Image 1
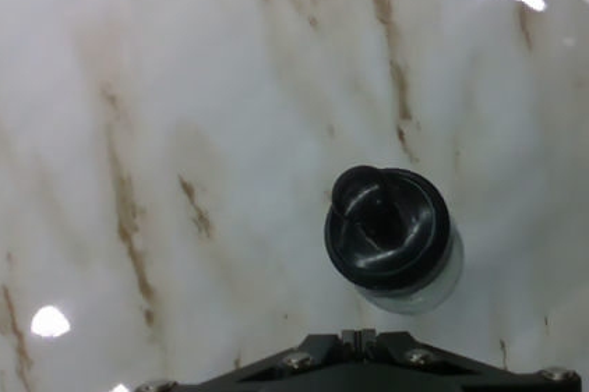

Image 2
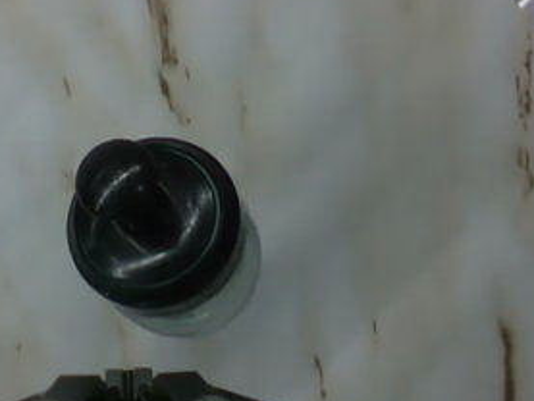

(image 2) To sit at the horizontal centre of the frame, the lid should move right.
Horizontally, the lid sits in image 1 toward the right.
